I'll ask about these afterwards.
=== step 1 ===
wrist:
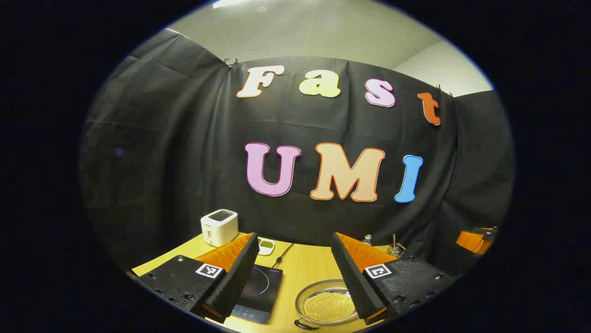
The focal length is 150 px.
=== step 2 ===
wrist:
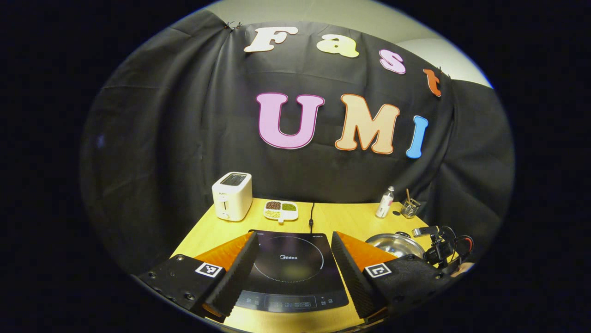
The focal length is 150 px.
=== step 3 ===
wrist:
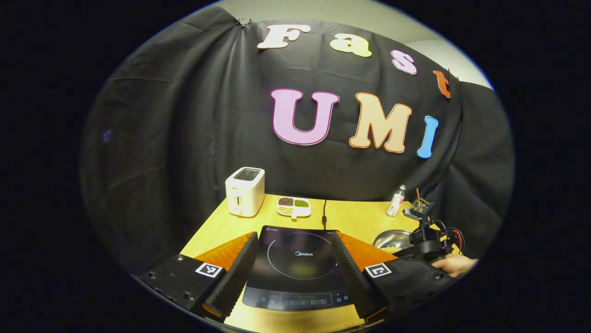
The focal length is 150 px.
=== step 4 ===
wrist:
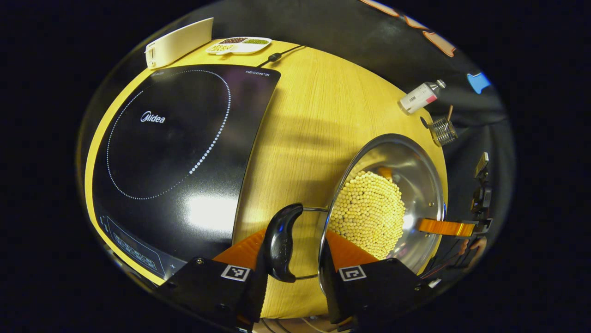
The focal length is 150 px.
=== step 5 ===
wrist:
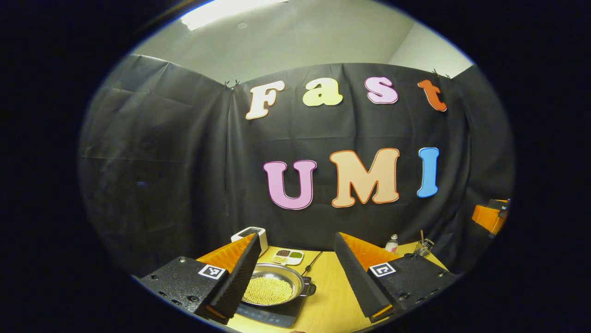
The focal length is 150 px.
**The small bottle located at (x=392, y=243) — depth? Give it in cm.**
About 46.4 centimeters.

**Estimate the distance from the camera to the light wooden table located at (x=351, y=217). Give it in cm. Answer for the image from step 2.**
Close to 64.7 centimeters.

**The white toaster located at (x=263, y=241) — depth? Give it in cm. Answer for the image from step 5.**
72.6 centimeters or so.

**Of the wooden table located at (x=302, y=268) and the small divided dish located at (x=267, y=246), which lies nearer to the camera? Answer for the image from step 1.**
That's the wooden table.

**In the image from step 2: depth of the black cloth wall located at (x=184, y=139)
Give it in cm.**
The camera is 60.0 centimeters from the black cloth wall located at (x=184, y=139).

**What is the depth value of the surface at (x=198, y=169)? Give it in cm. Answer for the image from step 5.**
Approximately 77.9 centimeters.

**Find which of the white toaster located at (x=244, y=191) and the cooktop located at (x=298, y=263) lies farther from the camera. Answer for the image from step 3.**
The white toaster is more distant.

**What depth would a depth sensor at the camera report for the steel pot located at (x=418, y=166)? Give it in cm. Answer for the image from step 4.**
Estimated at 18.4 centimeters.

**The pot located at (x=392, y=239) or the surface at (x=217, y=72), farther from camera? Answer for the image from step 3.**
The surface at (x=217, y=72) sits farther back.

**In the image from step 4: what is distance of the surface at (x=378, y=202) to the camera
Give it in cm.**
About 19.4 centimeters.

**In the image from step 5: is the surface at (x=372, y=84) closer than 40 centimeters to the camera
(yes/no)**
No.

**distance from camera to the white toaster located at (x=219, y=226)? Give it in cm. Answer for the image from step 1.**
Roughly 56.2 centimeters.

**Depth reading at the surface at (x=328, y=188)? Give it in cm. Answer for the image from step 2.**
Roughly 74.9 centimeters from the viewpoint.

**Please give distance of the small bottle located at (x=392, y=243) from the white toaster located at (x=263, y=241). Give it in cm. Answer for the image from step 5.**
roughly 66.5 centimeters

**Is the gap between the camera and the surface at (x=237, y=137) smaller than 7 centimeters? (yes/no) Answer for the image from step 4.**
No.

